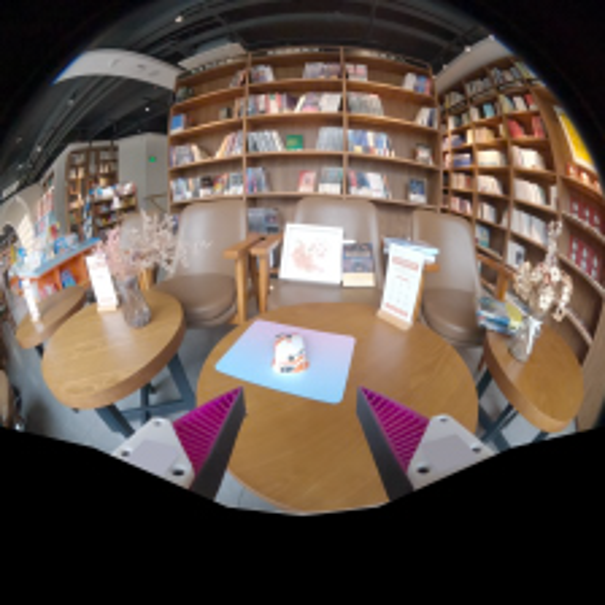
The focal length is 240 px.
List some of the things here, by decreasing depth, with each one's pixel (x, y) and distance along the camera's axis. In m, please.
book: [306, 182]; 1.987 m
book: [293, 141]; 1.771 m
framed picture: [417, 187]; 1.769 m
framed picture: [425, 155]; 1.561 m
book: [176, 122]; 1.480 m
beige leather chair: [355, 217]; 1.145 m
framed picture: [311, 252]; 1.124 m
book: [357, 257]; 1.099 m
beige leather chair: [212, 287]; 1.054 m
beige leather chair: [449, 295]; 1.014 m
white sign stand: [403, 266]; 0.559 m
glass vase: [136, 311]; 0.538 m
blue pink mouse pad: [330, 355]; 0.504 m

